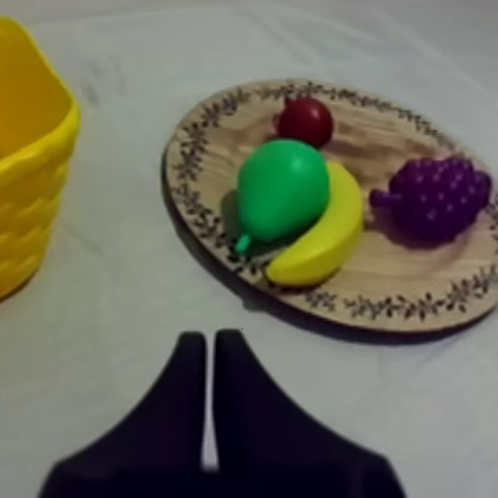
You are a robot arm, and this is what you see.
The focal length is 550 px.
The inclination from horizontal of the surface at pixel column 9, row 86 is 75 degrees.
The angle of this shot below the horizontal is 45 degrees.
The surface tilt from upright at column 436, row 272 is 80 degrees.
